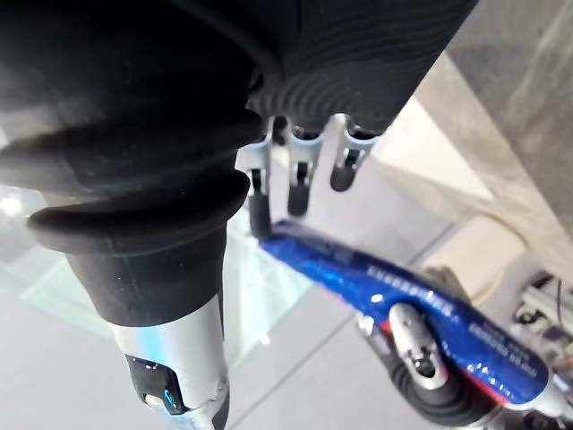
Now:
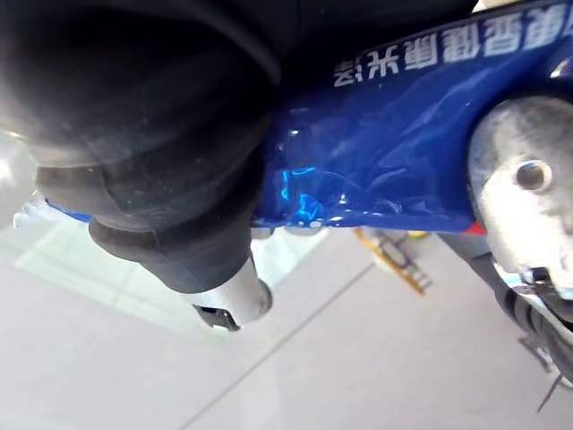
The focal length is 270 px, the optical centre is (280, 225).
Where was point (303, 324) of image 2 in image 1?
[303, 359]
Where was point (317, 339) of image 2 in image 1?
[317, 374]
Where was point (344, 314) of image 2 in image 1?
[343, 349]
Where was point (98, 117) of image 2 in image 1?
on the gripper
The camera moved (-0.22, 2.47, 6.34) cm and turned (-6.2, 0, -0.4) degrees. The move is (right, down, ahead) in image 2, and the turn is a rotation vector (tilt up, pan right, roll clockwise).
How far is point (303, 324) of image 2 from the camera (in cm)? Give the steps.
Match in image 1: (303, 359)
Lens distortion: small
With the camera's turn undone = (303, 359) rotated by (6.2, 0, 0.4) degrees = (301, 324)
Parallax in x = 301 − 303 = -2 px, too small to triangulate
Estimated depth ≈ 96.0 cm
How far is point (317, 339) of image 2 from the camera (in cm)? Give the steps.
Match in image 1: (317, 374)
Lens distortion: small
With the camera's turn undone = (317, 374) rotated by (6.2, 0, 0.4) degrees = (314, 338)
Parallax in x = 314 − 317 = -3 px, too small to triangulate
Estimated depth ≈ 98.4 cm
